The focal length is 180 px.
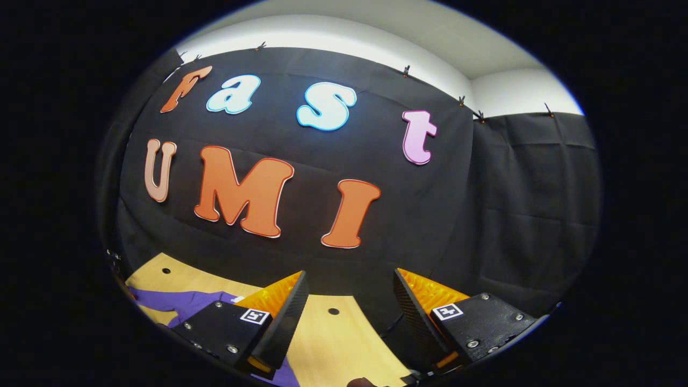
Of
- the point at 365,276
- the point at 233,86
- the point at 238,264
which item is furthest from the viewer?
the point at 365,276

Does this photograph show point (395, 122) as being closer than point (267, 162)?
No

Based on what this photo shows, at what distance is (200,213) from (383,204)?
721 millimetres

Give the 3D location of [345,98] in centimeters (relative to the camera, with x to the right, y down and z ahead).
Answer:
(0.3, -41.7, 54.0)

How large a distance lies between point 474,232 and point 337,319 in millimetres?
774

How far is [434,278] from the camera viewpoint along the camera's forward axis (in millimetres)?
710

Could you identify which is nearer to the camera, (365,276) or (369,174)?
(369,174)

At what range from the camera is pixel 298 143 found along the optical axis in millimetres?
527

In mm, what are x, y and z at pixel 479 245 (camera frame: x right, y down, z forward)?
(620, 249, 588)

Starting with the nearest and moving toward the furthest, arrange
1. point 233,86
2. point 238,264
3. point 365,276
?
point 233,86 → point 238,264 → point 365,276

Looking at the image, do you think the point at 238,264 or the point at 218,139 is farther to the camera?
the point at 238,264

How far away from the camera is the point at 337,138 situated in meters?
0.554

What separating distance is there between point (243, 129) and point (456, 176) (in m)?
0.927

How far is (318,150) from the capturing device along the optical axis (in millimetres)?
546

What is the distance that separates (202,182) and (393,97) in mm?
842

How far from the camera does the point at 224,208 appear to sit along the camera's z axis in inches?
19.93

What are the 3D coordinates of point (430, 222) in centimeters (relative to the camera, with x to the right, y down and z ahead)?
(38.6, 12.6, 70.8)

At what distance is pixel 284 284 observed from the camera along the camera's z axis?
0.376 feet

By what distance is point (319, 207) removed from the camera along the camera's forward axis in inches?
23.34

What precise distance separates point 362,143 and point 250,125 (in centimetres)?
40.1

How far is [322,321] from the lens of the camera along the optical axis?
21.72 inches

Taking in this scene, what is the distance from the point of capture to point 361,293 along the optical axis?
2.568ft

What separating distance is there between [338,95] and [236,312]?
68.8 cm
